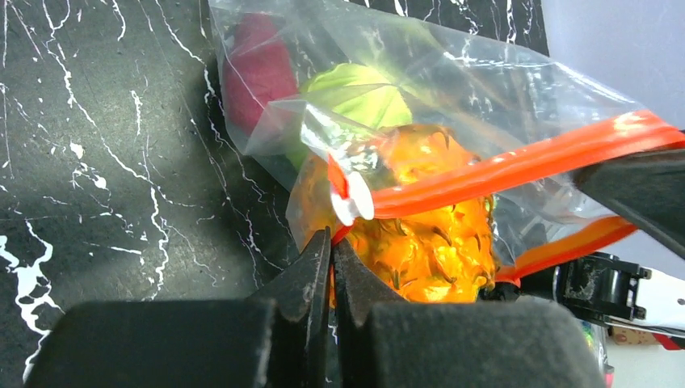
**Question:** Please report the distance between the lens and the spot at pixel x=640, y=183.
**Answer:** 121 millimetres

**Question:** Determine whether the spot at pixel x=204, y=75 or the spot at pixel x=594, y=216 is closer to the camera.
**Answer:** the spot at pixel x=594, y=216

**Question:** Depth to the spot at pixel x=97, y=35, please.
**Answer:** 205 millimetres

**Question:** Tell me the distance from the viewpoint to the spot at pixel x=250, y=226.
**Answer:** 269 millimetres

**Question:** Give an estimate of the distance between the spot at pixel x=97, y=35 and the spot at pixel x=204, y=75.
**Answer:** 64 millimetres

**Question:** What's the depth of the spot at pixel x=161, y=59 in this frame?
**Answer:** 227 millimetres

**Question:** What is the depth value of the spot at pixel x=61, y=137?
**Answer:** 197 millimetres

